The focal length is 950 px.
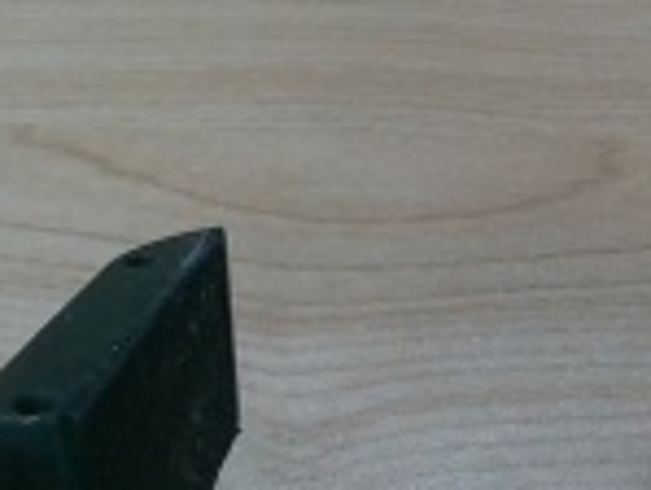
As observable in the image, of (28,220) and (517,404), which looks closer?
(517,404)

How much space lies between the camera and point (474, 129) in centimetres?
15.6

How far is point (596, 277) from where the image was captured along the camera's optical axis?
0.142 metres

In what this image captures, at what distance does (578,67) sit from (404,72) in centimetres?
3.0

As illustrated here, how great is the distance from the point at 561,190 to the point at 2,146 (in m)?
0.091

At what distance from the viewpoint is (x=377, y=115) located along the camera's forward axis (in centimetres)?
15.9

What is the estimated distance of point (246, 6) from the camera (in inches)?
6.74

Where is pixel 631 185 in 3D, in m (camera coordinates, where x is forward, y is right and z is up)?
(0.148, 0.049, 0.010)

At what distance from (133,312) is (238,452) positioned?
0.194 feet

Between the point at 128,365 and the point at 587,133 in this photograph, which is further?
the point at 587,133

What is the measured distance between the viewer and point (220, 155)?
15.8 centimetres

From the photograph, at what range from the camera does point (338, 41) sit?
166 mm

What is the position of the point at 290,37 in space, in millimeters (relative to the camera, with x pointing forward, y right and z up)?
(167, -6, 36)

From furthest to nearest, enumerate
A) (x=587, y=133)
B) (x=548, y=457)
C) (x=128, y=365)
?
(x=587, y=133)
(x=548, y=457)
(x=128, y=365)

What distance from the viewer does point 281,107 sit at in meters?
0.161

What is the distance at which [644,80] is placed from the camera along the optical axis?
6.16 inches

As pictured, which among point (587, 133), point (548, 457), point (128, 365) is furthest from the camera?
point (587, 133)

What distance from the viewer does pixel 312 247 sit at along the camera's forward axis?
0.149 metres

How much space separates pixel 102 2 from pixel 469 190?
74 millimetres

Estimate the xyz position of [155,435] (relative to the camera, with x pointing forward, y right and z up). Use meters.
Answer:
(0.082, -0.014, -0.016)

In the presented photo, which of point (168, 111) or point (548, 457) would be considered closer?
point (548, 457)

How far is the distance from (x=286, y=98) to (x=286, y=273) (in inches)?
1.26

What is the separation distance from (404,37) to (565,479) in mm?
80
